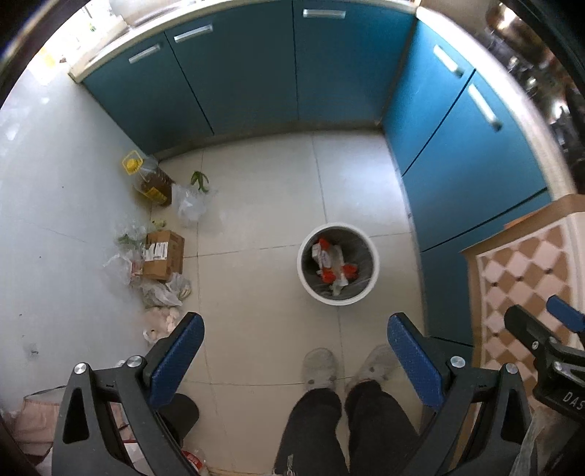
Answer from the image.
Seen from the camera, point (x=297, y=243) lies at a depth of 92.9 centimetres.
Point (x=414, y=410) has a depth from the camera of 72.5 centimetres.
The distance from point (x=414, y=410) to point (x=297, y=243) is 98.7 centimetres.
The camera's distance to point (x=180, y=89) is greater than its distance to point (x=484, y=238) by 21.1 centimetres.
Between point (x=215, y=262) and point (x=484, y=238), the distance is 98.0 centimetres.
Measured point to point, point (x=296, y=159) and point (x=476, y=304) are 94.4 centimetres apart.
